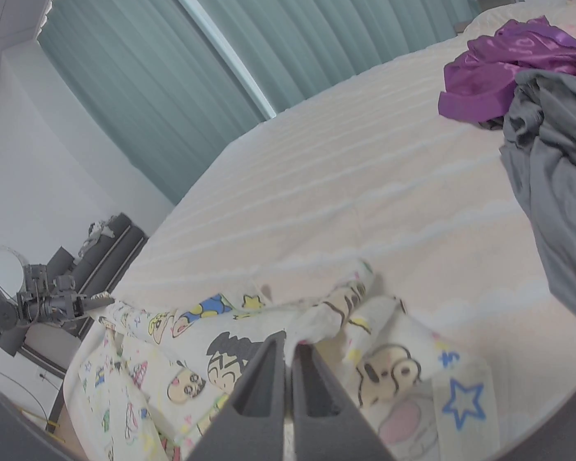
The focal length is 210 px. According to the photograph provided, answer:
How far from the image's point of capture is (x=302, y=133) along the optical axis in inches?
22.44

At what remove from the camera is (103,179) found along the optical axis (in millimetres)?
1648

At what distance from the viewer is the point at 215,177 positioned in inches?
31.12

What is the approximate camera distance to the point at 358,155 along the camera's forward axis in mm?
316

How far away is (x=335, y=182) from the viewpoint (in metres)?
0.30

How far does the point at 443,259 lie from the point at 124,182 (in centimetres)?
255.3

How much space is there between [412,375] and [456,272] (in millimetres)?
85

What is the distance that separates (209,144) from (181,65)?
2.271ft

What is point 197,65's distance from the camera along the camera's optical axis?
1215 mm

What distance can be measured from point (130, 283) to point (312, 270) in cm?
56.6

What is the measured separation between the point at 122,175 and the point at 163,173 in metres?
0.45

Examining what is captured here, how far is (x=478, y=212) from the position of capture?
0.14 m

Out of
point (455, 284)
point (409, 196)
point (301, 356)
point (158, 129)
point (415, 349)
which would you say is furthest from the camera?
point (158, 129)

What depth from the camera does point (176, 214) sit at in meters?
0.73

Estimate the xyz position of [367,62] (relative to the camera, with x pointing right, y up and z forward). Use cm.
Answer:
(50.5, 104.3, 106.8)

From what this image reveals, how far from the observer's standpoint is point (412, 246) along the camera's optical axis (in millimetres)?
164

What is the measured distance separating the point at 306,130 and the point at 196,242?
41.9 cm

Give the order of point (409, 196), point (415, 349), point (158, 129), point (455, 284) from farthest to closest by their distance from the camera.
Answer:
point (158, 129)
point (409, 196)
point (455, 284)
point (415, 349)

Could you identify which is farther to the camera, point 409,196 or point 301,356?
point 409,196

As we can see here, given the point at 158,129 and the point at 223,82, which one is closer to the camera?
the point at 223,82

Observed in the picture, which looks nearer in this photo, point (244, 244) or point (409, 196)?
point (409, 196)

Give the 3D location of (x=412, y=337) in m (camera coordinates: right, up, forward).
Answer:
(0.068, -0.058, 0.099)

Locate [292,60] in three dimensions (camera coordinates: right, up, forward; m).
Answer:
(0.038, 1.081, 1.131)
